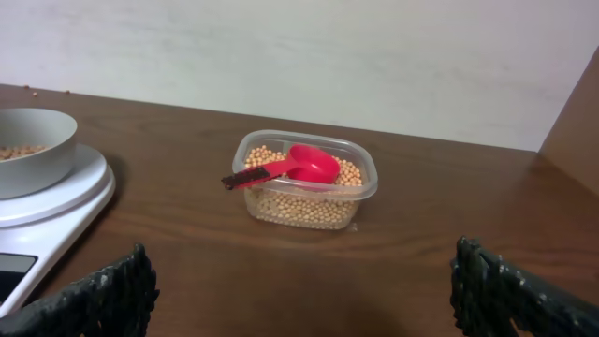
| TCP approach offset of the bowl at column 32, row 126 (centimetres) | 24.3 |
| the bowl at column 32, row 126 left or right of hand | left |
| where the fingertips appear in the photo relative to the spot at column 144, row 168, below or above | below |
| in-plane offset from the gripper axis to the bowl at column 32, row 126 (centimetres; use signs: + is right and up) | (-29.0, -2.5) |
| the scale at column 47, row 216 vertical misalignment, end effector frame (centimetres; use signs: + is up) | -8.6 |
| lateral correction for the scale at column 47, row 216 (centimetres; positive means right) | -23.1 |
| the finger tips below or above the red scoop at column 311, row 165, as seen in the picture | below |
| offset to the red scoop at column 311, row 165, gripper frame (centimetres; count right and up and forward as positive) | (1.5, -7.4, 25.2) |
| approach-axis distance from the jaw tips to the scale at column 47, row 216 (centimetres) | 16.0 |
